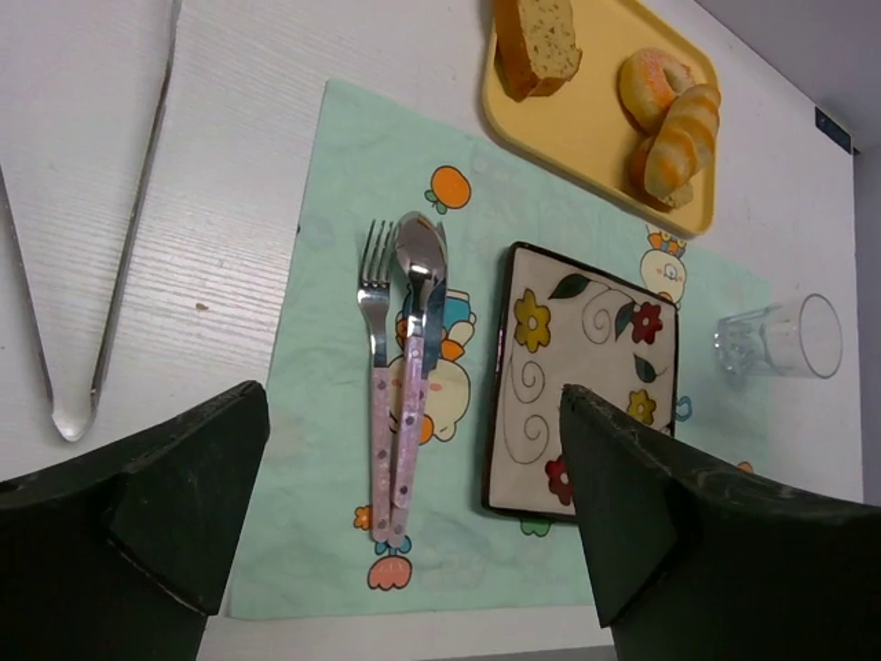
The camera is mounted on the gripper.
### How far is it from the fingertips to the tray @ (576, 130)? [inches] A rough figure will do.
17 in

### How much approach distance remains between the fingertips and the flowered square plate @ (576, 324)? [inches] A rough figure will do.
9 in

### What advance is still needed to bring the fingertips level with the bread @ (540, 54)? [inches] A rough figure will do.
15 in

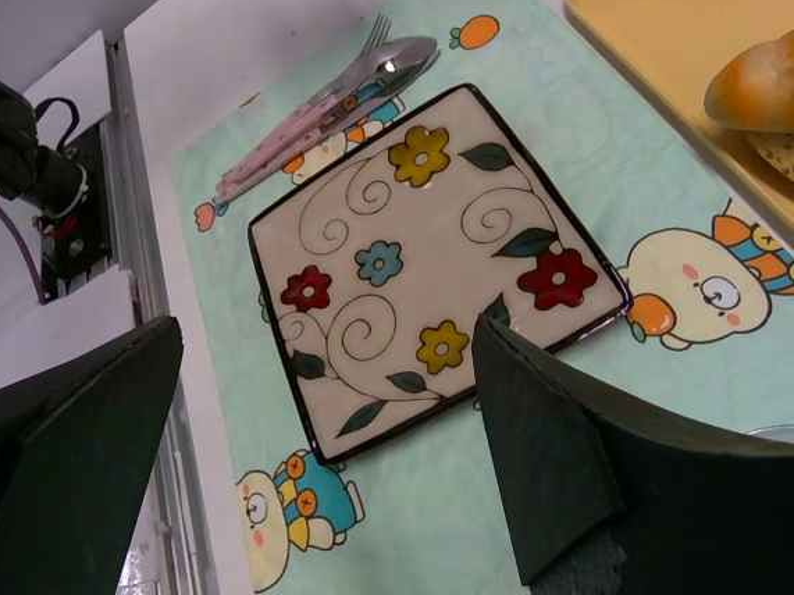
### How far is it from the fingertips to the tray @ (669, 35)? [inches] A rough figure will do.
14 in

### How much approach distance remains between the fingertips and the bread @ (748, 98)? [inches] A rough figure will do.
6 in

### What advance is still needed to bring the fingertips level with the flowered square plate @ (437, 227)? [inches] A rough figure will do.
7 in

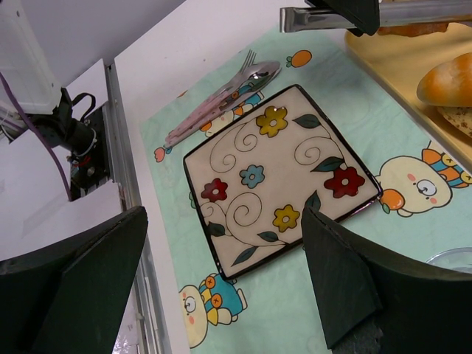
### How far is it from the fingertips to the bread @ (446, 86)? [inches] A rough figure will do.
11 in

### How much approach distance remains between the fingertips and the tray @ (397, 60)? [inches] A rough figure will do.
11 in

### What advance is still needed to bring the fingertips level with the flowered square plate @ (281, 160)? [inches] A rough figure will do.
7 in

